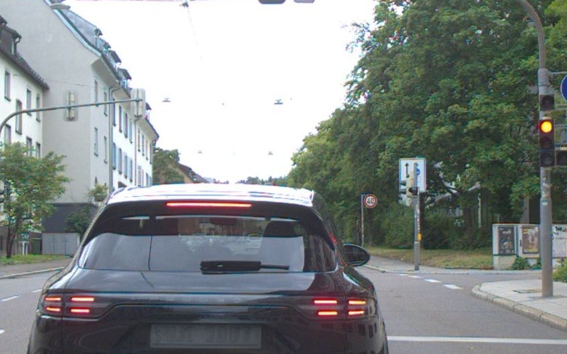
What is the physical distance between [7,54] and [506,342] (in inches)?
1869

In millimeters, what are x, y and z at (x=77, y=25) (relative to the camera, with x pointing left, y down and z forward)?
(13320, -9368, 70552)

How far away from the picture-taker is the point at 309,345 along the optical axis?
5.35 metres

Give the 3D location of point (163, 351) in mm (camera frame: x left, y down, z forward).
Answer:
(589, 814, 5281)

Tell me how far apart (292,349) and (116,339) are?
884 mm

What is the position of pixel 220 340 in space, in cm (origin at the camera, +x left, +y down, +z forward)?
(31, 76, 531)

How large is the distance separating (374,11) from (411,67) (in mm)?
3438

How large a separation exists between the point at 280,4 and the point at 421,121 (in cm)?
2794

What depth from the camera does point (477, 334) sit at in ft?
47.4

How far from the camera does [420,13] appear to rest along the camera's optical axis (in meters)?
43.0

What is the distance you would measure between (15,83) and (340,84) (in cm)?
1844

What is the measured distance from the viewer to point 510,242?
120ft

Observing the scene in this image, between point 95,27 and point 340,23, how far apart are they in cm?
2049

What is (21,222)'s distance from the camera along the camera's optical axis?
53.0 meters

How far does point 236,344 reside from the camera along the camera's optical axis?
17.4ft

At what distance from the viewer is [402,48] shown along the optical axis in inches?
2092

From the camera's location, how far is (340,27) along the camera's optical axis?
5583 centimetres

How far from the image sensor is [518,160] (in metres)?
42.1
